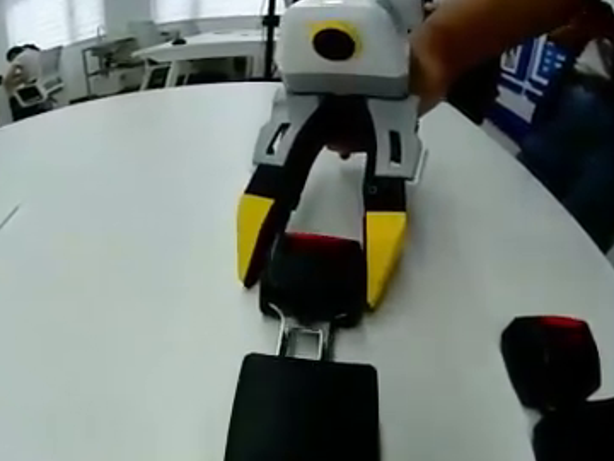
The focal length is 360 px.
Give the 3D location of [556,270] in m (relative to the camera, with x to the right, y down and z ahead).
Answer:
(0.195, 0.019, 0.234)

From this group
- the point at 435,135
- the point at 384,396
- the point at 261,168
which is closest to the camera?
the point at 384,396

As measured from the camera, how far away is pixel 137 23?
1.86m

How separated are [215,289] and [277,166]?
77 millimetres

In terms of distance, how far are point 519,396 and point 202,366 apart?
155 mm

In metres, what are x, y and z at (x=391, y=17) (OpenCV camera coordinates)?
(0.046, -0.119, 0.171)

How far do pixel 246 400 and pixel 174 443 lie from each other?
1.83 inches

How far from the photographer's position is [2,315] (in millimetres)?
161

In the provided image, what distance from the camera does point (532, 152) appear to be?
2.708 feet

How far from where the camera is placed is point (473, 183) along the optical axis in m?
0.34

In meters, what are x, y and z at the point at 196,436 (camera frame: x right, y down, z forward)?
(-0.044, 0.079, 0.120)

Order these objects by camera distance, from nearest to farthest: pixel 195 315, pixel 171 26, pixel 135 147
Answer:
1. pixel 195 315
2. pixel 135 147
3. pixel 171 26

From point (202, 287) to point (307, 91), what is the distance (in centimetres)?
13.7

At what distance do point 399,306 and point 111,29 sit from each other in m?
4.16

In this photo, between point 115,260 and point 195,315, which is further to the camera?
point 115,260

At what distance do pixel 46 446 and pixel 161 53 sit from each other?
6.136 ft

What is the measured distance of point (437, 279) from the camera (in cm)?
21.0

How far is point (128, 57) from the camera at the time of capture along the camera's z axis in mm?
3220

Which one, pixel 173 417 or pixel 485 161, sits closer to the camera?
pixel 173 417

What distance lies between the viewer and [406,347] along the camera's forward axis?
0.17m

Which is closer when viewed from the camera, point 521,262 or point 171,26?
point 521,262

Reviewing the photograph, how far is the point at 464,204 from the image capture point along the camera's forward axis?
296 millimetres

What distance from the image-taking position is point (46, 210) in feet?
0.85
